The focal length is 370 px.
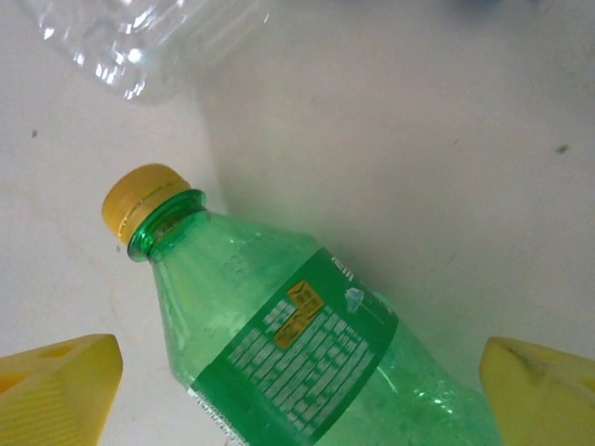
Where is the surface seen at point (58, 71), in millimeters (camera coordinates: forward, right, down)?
(168, -110, -71)

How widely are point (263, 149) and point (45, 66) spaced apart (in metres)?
0.117

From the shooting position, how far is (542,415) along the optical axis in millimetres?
72

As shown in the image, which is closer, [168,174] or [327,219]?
[168,174]

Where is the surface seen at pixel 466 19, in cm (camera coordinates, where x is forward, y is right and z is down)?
(11.8, 5.6, -6.6)

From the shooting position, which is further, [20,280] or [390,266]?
[20,280]

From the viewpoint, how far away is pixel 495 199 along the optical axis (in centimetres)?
12.2

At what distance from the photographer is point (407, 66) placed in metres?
0.125

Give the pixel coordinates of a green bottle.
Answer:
(307,325)

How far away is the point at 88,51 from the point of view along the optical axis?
162mm

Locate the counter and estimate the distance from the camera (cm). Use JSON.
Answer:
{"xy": [418, 121], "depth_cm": 12.6}

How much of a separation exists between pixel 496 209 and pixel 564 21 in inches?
2.35

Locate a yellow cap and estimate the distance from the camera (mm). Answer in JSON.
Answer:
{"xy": [144, 195], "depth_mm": 110}

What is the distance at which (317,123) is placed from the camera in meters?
0.136

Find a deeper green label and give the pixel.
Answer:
(279, 372)

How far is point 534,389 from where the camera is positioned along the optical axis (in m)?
0.075

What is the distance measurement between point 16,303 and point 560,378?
0.236 meters

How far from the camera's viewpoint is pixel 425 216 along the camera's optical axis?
0.423 ft

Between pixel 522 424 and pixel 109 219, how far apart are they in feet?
0.399

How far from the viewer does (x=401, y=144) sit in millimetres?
129
